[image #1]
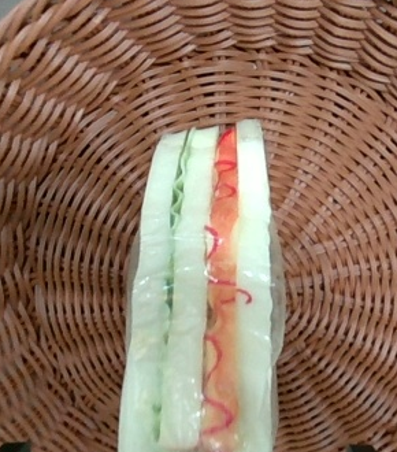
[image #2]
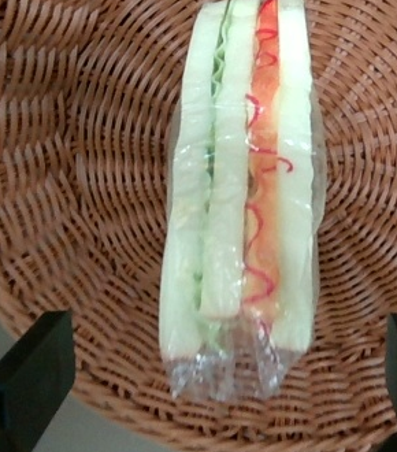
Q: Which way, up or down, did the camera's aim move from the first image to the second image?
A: Down
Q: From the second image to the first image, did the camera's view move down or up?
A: Up
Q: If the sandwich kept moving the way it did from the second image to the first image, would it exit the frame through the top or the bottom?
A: The bottom
